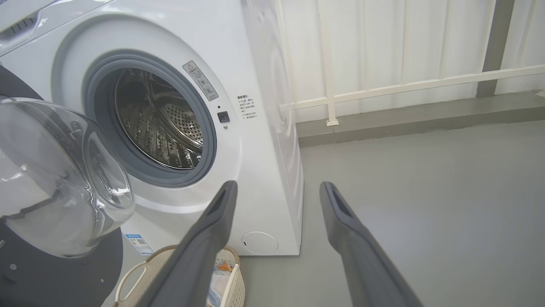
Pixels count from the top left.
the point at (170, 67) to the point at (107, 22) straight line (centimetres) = 13.2
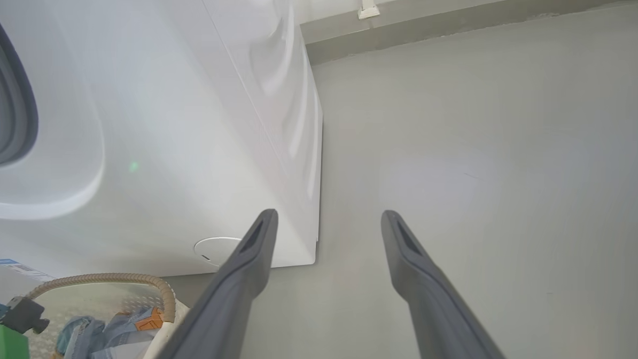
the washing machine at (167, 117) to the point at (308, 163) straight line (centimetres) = 25.9
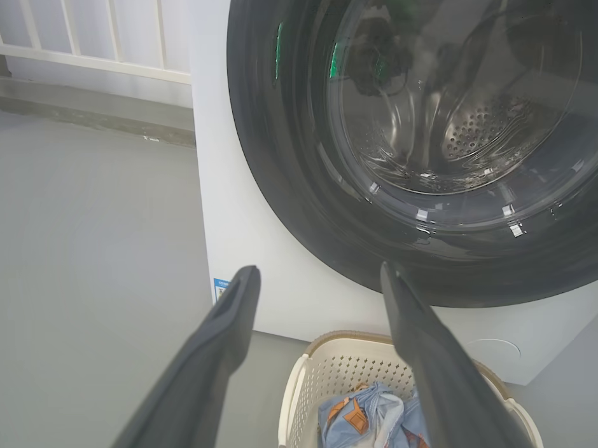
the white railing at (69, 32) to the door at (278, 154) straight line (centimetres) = 141.0
